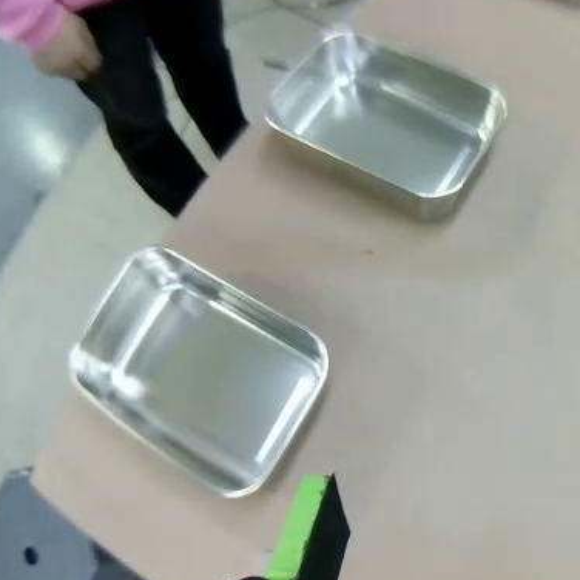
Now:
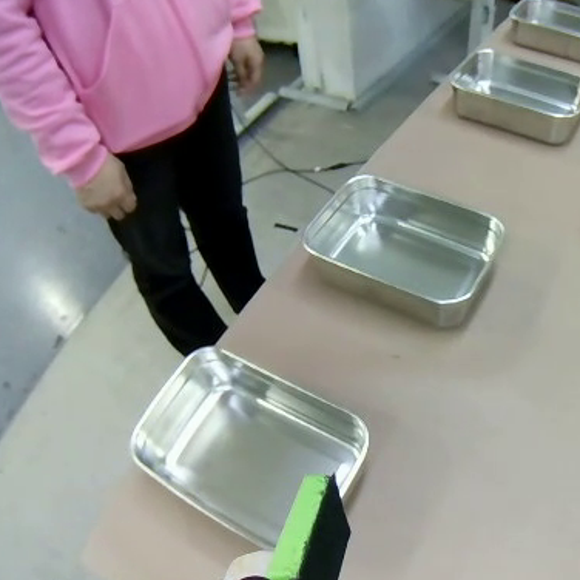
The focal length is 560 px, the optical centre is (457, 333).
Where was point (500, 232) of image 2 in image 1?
[501, 108]
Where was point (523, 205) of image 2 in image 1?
[532, 74]
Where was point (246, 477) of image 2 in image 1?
[196, 391]
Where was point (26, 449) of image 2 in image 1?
[6, 313]
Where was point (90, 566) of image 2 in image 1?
[40, 491]
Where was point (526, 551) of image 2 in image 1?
[500, 490]
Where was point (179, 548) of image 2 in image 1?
[128, 471]
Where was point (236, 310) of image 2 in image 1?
[219, 157]
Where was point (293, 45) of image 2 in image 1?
out of view
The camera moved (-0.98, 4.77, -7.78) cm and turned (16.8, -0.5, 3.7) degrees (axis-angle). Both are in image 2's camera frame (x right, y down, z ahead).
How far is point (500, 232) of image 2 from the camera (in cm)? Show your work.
Match in image 1: (501, 108)
Lens distortion: too large to triangulate
Depth by eye ≈ 55.8 cm
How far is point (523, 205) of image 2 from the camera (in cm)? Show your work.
Match in image 1: (532, 74)
Lens distortion: too large to triangulate
Depth by eye ≈ 65.4 cm
